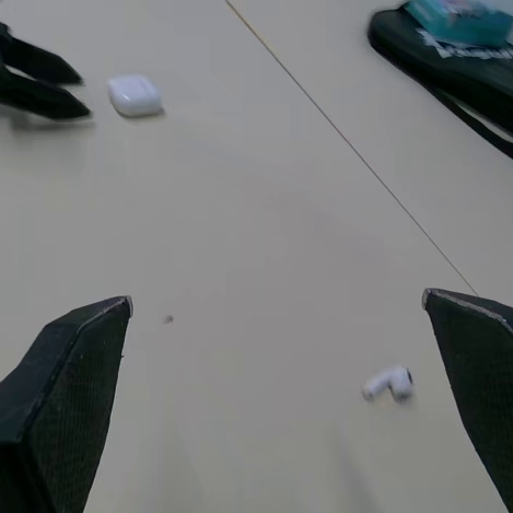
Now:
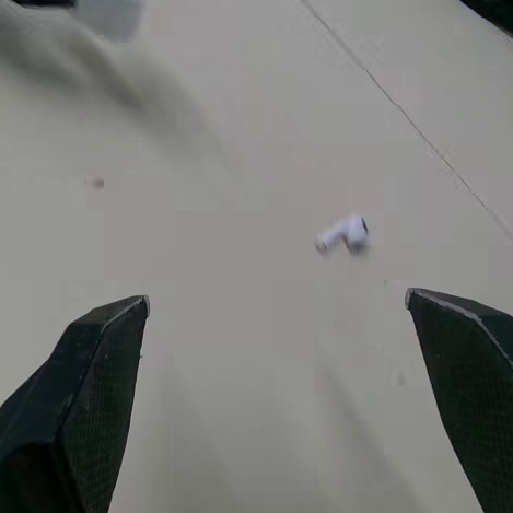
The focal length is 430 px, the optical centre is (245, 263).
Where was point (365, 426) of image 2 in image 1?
out of view
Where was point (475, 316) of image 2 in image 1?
on the gripper
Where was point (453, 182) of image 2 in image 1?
hidden
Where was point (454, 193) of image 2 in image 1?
hidden
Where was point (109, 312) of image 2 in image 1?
on the gripper
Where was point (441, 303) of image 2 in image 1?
on the gripper
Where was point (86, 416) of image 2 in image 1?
on the gripper
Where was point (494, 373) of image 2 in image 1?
on the gripper
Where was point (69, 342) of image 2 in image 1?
on the gripper
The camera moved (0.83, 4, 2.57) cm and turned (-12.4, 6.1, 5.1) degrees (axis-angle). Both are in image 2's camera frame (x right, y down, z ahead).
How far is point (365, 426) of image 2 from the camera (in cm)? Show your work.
Same point in image 1: out of view, so can't triangulate
Estimated depth ~ 17.0 cm
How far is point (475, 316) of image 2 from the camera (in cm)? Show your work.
Same point in image 1: it moves with the camera, so can't triangulate
Estimated depth ~ 7.5 cm
